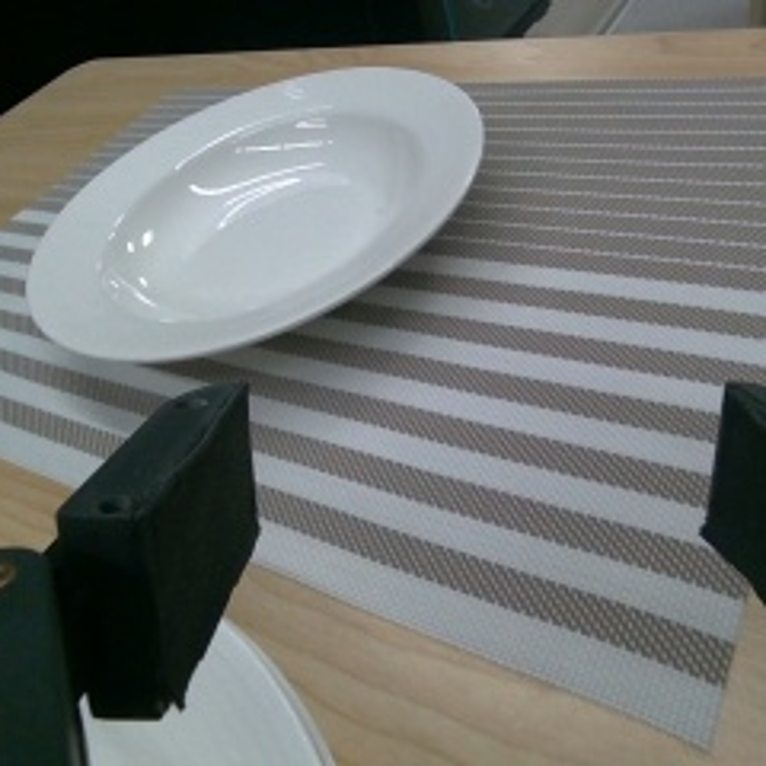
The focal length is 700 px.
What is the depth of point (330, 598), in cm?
20.3
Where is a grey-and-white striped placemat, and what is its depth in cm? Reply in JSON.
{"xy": [614, 256], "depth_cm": 26.8}
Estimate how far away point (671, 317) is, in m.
0.24
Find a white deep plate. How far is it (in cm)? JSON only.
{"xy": [253, 209], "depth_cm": 35.0}
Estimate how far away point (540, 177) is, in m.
0.32
